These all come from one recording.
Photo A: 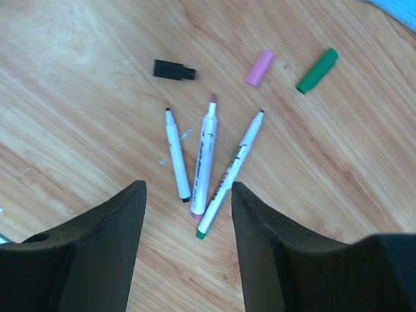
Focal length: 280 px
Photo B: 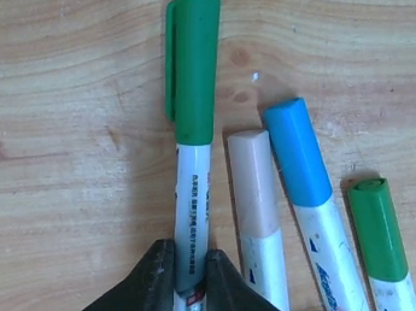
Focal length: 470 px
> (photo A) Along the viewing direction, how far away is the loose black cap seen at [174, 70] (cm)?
Approximately 21.7 cm.
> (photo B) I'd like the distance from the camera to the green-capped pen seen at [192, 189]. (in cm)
The camera is 13.4 cm from the green-capped pen seen at [192, 189].
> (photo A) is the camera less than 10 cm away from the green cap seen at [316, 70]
no
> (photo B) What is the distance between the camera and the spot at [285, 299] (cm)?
It's roughly 14.6 cm from the lens.
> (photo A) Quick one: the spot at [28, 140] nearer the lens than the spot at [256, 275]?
no
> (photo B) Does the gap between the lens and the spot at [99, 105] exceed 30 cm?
no
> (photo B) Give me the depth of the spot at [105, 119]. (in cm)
It's 14.2 cm away.
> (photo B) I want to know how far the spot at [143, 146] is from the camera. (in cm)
Close to 14.4 cm.
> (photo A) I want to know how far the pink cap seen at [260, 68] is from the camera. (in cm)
The pink cap seen at [260, 68] sits about 22.7 cm away.
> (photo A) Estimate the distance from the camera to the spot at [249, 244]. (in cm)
Maybe 10.2 cm.
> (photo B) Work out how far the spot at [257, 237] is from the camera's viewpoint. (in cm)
About 14.0 cm.
